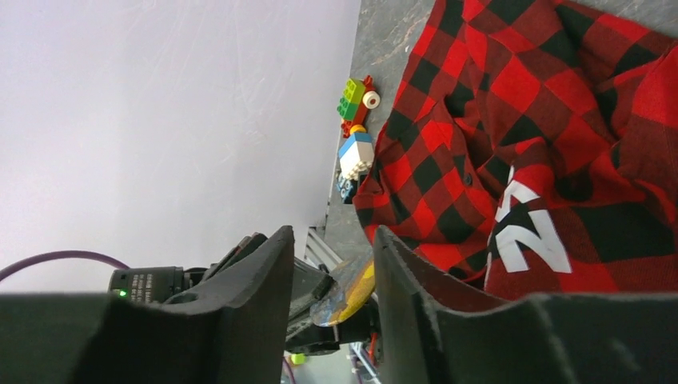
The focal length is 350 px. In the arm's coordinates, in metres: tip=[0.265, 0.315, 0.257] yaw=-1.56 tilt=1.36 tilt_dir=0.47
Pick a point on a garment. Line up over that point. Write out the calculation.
Garment: pixel (521, 183)
Spot straight below the gripper: (494, 237)
Error right in the picture: about -0.001 m
Error up in the picture: about 0.033 m
Picture right, in the arm's axes = (cos(yaw), sin(yaw)) = (cos(-1.56), sin(-1.56)) = (0.011, -1.000)
Picture up, in the arm's axes = (-sin(yaw), cos(yaw)) = (1.000, 0.011)
Move = error right * picture right + error up * picture up = -0.001 * (0.011, -1.000) + 0.033 * (1.000, 0.011) = (0.033, 0.001) m
New position = tip + move = (0.265, 0.315) + (0.033, 0.001) = (0.298, 0.316) m
Length of the move = sqrt(0.033^2 + 0.001^2) = 0.033 m
Lined up to begin with (within 0.02 m)? 0.033 >= 0.02, so no
